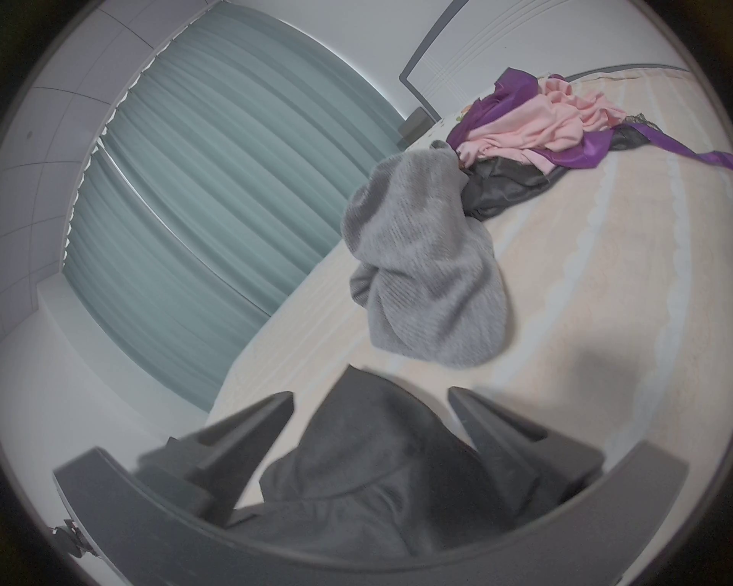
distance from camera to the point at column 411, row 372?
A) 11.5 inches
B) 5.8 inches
B)
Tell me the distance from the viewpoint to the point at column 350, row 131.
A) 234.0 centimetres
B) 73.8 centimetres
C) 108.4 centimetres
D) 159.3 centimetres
C)
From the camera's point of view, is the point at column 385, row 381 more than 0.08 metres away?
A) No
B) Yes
B)
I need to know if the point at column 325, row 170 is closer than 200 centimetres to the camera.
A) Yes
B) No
A)
